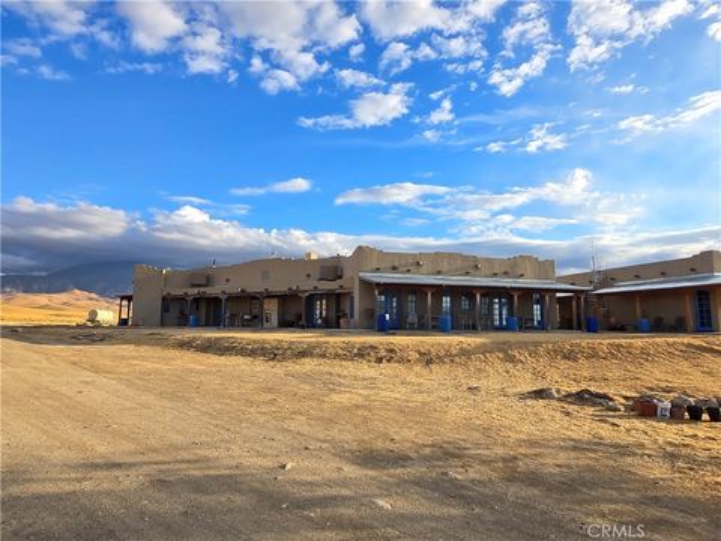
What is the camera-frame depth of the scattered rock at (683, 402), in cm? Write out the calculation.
Edge pixels: (670, 400), (693, 403)
Real size across the view ~ 40.0 cm
Size in pixels = sqrt((693 - 670)**2 + (403 - 400)**2) = 23 px
Focal length ~ 560 px
Distance from the camera = focal length * real size / size in pixels = 560 * 40.0 / 23 = 973.9 cm
